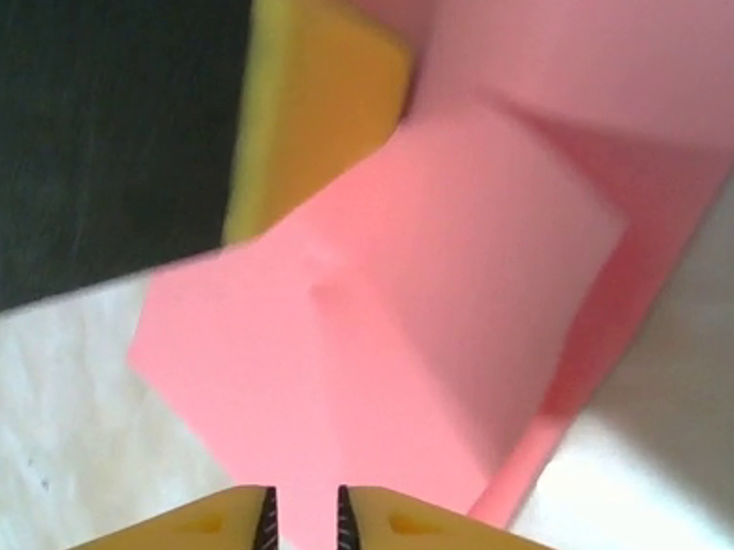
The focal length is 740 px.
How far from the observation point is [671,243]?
0.328ft

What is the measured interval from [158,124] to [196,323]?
3.38 inches

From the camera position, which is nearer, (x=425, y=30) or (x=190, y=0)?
(x=190, y=0)

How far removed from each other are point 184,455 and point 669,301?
0.118 metres

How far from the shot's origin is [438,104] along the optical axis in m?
0.118

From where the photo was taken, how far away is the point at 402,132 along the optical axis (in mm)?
123

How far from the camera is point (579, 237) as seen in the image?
10.8cm

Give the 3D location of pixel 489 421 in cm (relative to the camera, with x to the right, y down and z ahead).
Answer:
(1.9, 2.3, 12.1)

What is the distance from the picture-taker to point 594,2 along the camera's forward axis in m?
0.101

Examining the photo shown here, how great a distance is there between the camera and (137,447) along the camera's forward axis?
18.7 centimetres

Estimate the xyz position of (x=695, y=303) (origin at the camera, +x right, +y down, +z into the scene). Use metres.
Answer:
(0.042, 0.004, 0.099)

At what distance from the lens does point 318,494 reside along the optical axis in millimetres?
148

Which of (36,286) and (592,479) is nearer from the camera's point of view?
(36,286)

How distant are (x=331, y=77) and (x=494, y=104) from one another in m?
0.028

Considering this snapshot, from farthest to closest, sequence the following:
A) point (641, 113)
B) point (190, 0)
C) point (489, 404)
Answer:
1. point (489, 404)
2. point (641, 113)
3. point (190, 0)

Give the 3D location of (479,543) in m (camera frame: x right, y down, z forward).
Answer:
(0.011, 0.027, 0.075)

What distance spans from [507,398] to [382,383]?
0.025 metres

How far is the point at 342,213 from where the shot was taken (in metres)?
0.134

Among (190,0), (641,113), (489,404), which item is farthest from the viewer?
(489,404)

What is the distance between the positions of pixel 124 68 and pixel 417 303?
0.064m

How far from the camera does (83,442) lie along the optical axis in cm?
20.5

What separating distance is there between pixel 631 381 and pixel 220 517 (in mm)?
59
